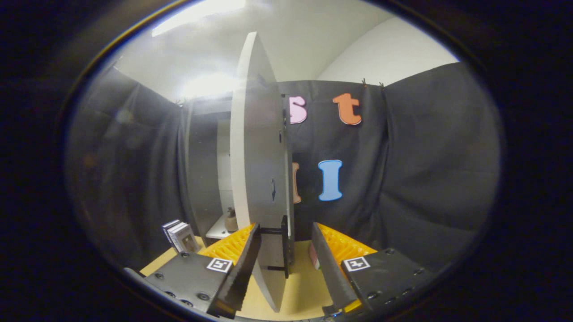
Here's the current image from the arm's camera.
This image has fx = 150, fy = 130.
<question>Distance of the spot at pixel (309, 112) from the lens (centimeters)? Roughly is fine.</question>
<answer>92 centimeters</answer>
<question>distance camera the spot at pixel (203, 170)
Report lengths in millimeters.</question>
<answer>557 millimeters</answer>
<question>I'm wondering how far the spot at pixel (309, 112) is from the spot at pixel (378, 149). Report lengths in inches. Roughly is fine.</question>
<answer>22 inches</answer>
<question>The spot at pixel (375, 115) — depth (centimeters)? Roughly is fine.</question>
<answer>87 centimeters</answer>
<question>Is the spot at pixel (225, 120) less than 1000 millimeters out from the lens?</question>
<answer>yes</answer>
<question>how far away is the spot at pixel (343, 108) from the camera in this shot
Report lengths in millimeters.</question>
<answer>914 millimeters</answer>
